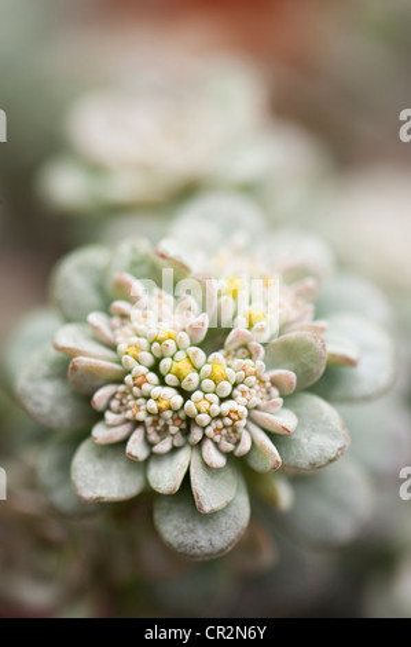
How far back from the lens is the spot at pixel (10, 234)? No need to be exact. It's roughly 22 cm from the lens.
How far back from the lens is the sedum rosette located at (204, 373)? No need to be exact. It's roughly 13 cm from the lens.
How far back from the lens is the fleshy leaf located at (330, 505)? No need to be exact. It's roughly 14 cm from the lens.
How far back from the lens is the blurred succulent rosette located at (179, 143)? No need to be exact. It's roughly 19 cm from the lens.
